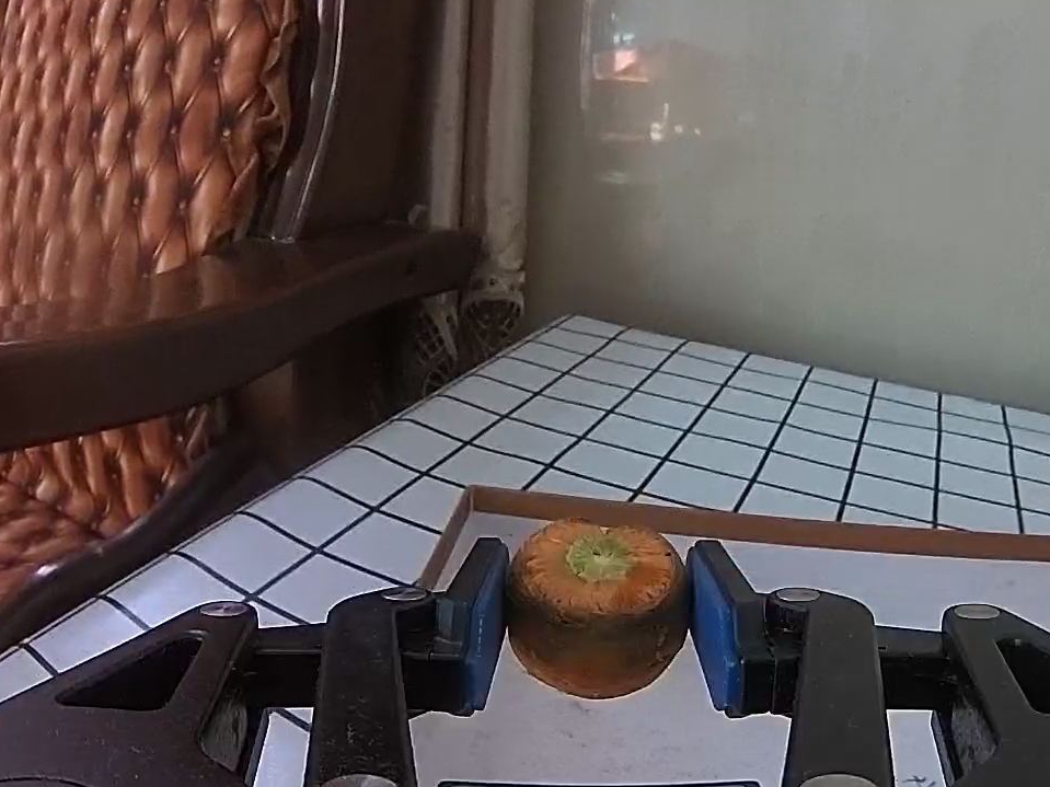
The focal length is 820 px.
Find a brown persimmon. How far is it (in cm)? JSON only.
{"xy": [596, 609], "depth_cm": 12.5}
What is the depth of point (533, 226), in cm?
67.4
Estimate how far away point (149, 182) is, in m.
0.523
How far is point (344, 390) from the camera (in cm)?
53.6
